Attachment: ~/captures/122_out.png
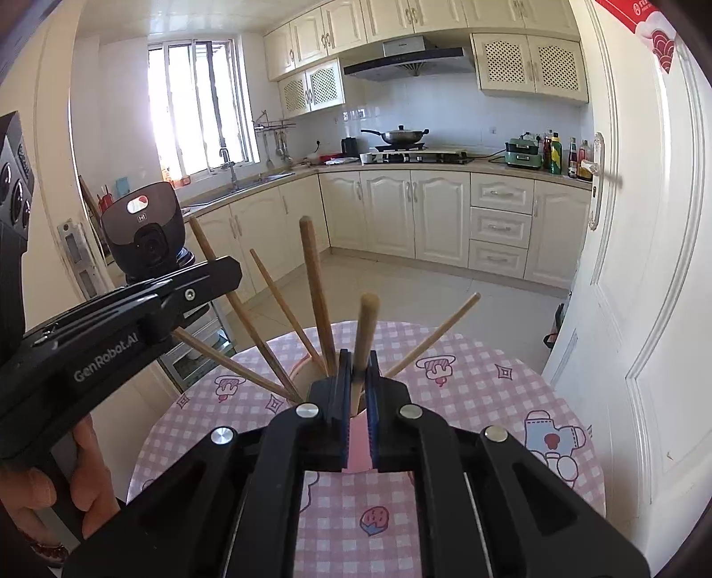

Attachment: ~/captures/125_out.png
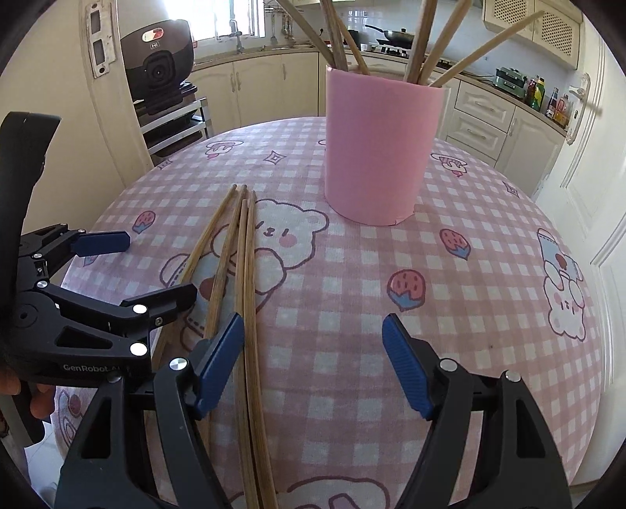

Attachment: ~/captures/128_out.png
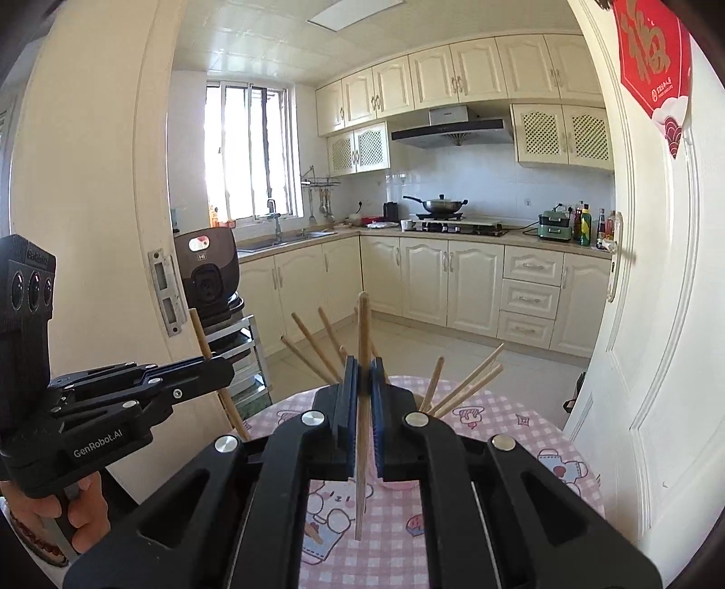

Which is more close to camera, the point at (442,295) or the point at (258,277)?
The point at (258,277).

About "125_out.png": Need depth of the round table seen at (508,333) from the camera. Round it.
Around 0.1 m.

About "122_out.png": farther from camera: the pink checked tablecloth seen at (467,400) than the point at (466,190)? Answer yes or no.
No.

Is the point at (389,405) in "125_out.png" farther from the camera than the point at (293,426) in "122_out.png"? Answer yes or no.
Yes.

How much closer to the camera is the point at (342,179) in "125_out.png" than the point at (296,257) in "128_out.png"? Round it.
1.7 m.

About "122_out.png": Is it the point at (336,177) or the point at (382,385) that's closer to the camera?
The point at (382,385).

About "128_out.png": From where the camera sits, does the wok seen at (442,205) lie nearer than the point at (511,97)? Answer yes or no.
No.

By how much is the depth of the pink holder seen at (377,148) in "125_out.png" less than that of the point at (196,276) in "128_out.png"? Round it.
0.6 m.

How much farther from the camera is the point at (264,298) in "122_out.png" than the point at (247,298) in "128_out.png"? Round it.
0.3 m.

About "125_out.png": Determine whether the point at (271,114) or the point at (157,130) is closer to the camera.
The point at (157,130).

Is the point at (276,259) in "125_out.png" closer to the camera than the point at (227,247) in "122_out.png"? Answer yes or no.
Yes.

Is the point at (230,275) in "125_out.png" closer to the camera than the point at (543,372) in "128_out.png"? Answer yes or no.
Yes.

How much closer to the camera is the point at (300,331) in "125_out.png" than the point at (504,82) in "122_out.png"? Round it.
1.0 m.

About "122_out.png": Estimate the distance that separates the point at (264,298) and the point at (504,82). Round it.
Around 2.2 m.

